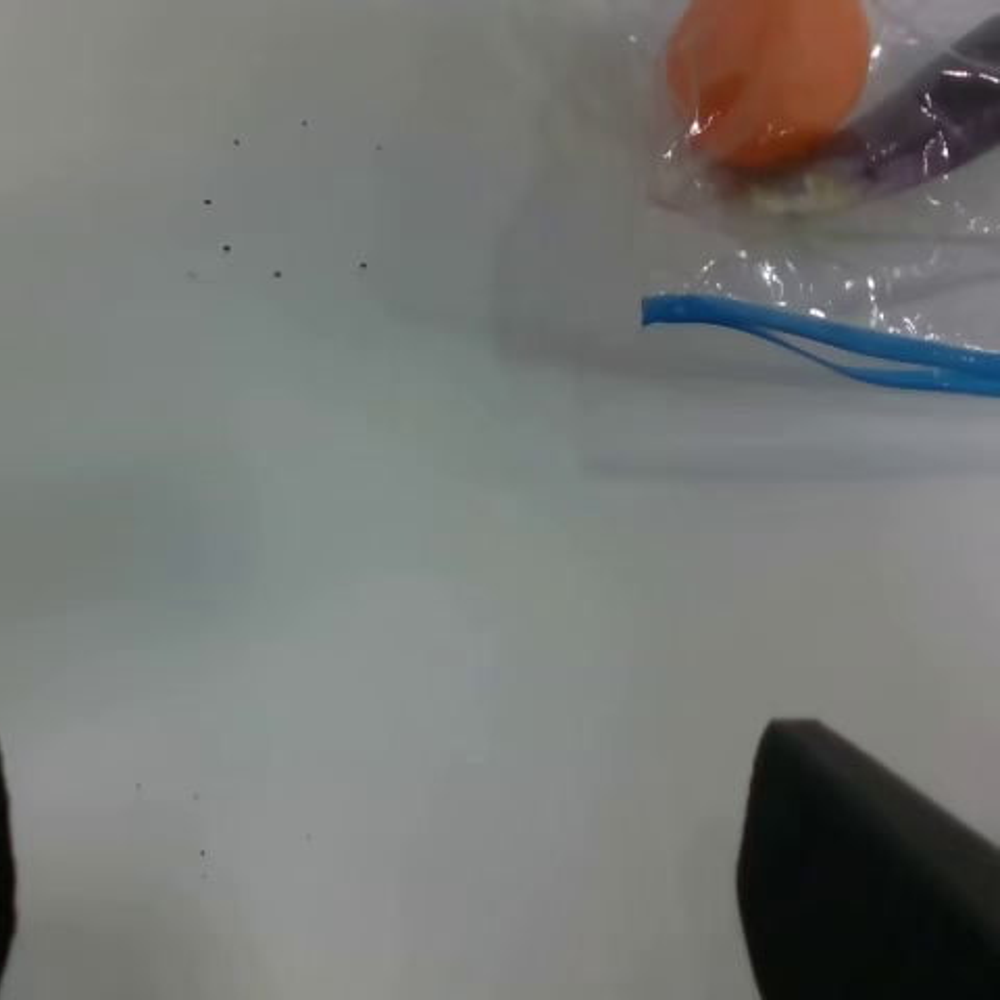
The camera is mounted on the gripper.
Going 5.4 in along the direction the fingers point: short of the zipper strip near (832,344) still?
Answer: yes
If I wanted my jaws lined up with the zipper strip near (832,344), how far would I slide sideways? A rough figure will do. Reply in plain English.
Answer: About 6 in right, I think.
